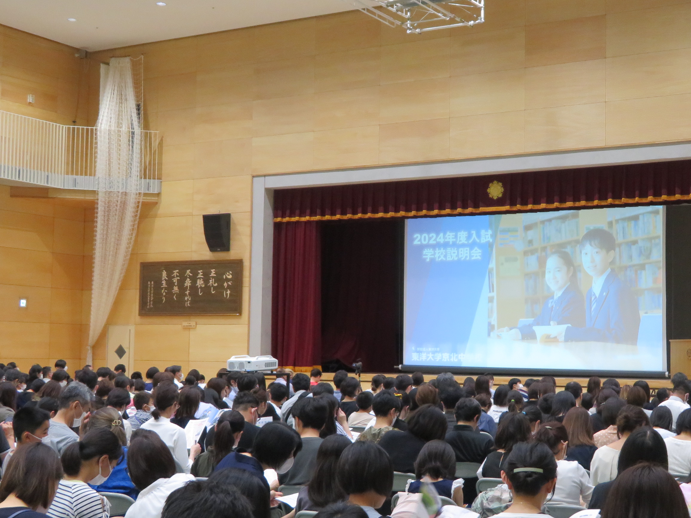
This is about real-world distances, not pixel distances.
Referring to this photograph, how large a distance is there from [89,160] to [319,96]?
478 centimetres

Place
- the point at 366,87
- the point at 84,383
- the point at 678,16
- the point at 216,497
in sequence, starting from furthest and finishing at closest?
the point at 366,87, the point at 678,16, the point at 84,383, the point at 216,497

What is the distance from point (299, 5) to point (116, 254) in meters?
5.63

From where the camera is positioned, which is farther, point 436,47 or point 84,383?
point 436,47

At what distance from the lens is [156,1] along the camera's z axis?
51.5 feet

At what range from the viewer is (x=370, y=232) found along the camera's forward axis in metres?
19.0

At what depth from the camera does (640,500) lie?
2311 mm

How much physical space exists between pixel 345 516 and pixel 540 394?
6740mm

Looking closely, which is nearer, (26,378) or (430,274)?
(26,378)

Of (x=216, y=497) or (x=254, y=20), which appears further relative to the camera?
(x=254, y=20)

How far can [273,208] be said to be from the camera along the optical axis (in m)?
16.5

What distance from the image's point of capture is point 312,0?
15172 mm

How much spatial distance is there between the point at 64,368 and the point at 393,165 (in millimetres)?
6107

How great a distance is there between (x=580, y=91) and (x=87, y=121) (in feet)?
31.9

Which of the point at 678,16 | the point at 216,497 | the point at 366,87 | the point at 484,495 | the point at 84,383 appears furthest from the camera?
the point at 366,87

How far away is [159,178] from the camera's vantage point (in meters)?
17.3

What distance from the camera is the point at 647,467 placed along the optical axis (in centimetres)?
237

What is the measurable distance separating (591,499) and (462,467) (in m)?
1.63

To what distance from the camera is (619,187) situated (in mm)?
13692

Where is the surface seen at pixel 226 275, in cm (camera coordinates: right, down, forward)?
(-207, 30, 1634)

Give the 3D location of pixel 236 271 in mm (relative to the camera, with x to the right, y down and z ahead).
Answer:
(-1872, 219, 16252)

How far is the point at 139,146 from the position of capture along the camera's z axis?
1726 centimetres

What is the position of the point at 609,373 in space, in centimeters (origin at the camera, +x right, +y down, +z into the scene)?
(397, 172, 1370)
